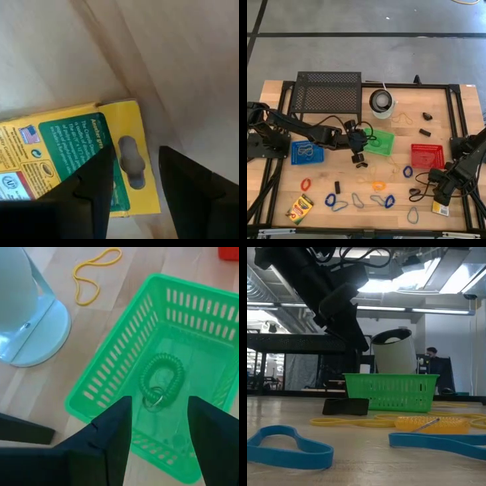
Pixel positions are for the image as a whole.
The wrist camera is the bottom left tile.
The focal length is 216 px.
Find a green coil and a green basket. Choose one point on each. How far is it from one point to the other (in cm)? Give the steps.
Green coil: pixel (161, 380), depth ~ 21.8 cm
Green basket: pixel (191, 333), depth ~ 23.7 cm
Difference across the image ~ 6.1 cm
Depth difference = 23.7 - 21.8 = 1.9 cm
Distance = sqrt(difference across the image**2 + depth difference**2) = sqrt(6.1**2 + 1.9**2) = 6.4 cm
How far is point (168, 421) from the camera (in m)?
0.203
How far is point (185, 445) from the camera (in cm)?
19.2
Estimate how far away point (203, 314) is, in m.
0.211
